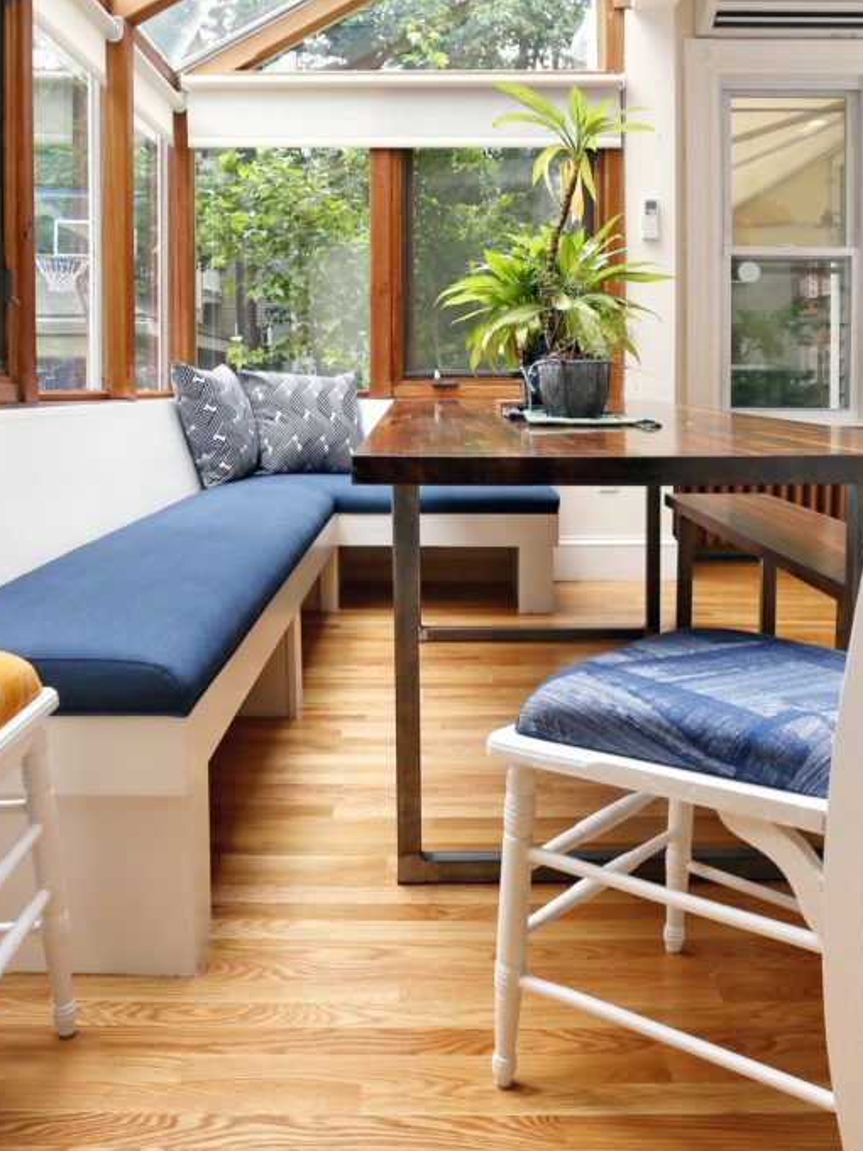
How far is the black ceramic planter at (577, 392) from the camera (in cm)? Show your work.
Endpoints: (536, 389), (609, 389)
Real size ~ 15.9 cm
Apparent size = 609 - 536 = 73 px
Focal length ~ 980 px
Depth = focal length * real size / apparent size = 980 * 15.9 / 73 = 213.5 cm
